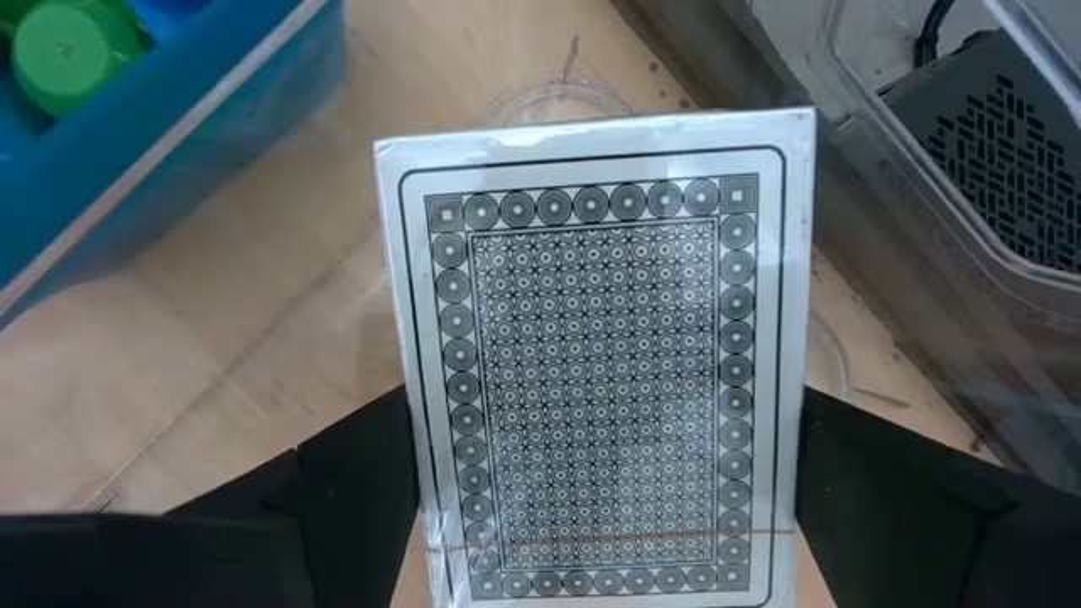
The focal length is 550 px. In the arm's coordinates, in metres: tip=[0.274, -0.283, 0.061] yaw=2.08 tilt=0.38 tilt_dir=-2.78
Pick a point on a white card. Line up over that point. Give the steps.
White card: at (598, 242)
Going straight down, the gripper lands at: (596, 402)
Offset right in the picture ~ -0.003 m
Offset up in the picture ~ 0.028 m
Picture right, in the arm's axes = (cos(yaw), sin(yaw)) = (cos(2.08), sin(2.08)) = (-0.487, 0.873)
Picture up, in the arm's axes = (-sin(yaw), cos(yaw)) = (-0.873, -0.487)
Move = offset right * picture right + offset up * picture up = -0.003 * (-0.487, 0.873) + 0.028 * (-0.873, -0.487) = (-0.023, -0.016) m
Goal = tip + move = (0.274, -0.283) + (-0.023, -0.016) = (0.251, -0.299) m
Length of the move = sqrt((-0.023)**2 + (-0.016)**2) = 0.028 m
Already lined up (within 0.02 m)? 0.028 >= 0.02, so no
